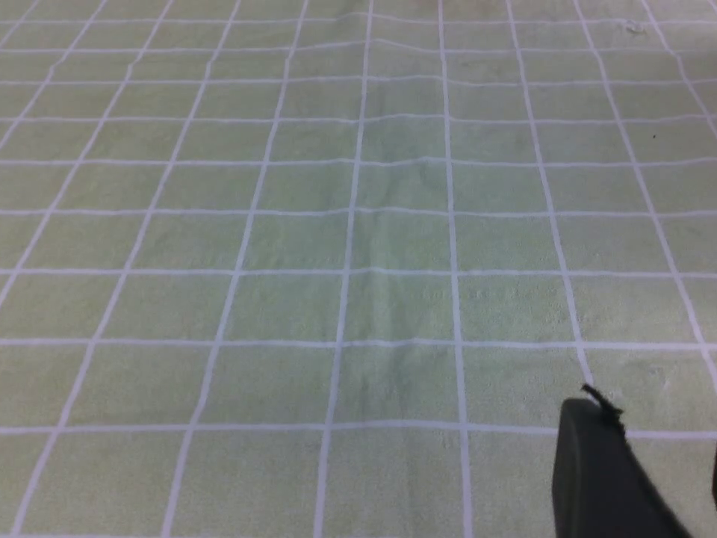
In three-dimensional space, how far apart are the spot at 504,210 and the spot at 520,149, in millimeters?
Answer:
approximately 55 mm
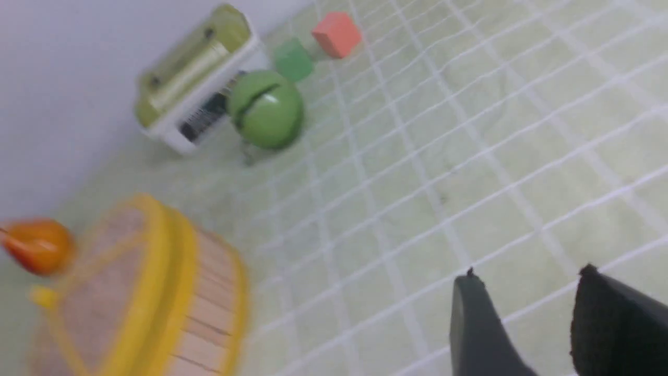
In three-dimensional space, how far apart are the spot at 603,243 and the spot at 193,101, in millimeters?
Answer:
approximately 500 mm
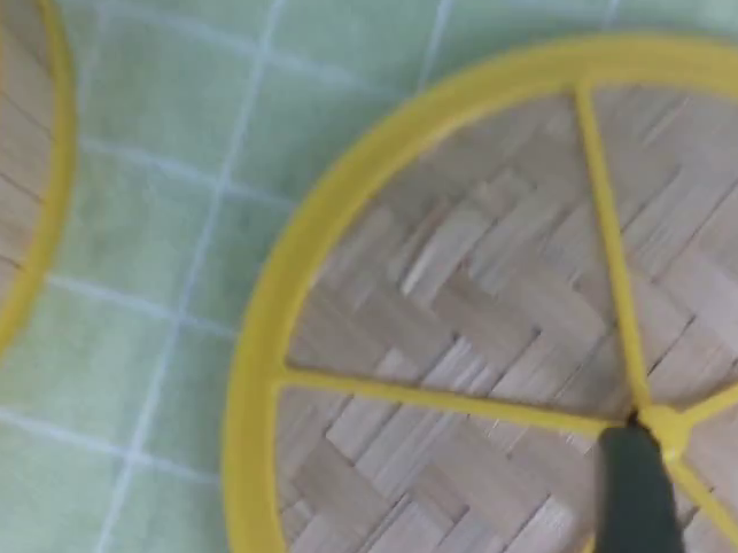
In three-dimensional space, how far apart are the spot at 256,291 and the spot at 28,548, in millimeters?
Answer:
approximately 95 mm
